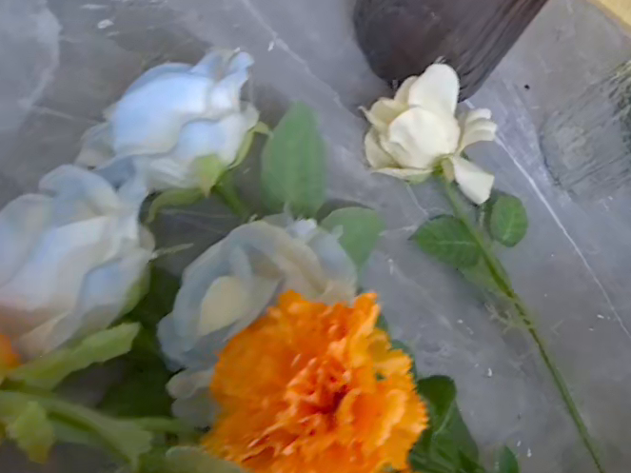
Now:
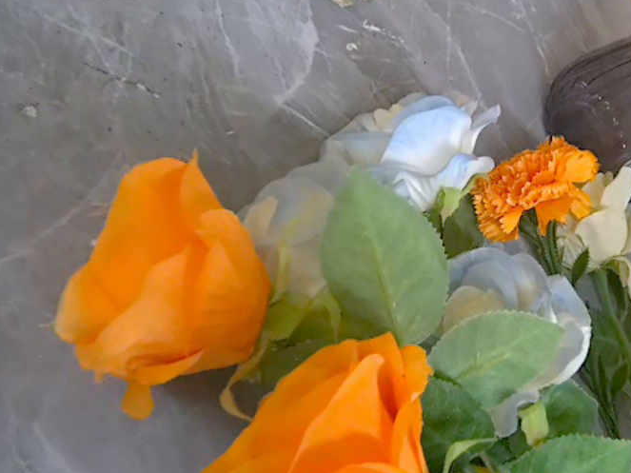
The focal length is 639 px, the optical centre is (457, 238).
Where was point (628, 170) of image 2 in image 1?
[440, 67]
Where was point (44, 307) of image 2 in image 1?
out of view
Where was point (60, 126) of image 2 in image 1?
out of view
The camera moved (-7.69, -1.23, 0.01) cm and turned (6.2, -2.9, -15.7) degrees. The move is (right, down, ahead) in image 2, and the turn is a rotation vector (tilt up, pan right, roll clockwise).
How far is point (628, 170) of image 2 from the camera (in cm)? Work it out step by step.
In image 1: (440, 67)
Lens distortion: small, but non-square pixels can throw off triangulation
Depth by eye ~ 40.3 cm
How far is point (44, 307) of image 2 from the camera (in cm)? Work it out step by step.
In image 1: out of view, so can't triangulate
Depth by eye ~ 22.0 cm
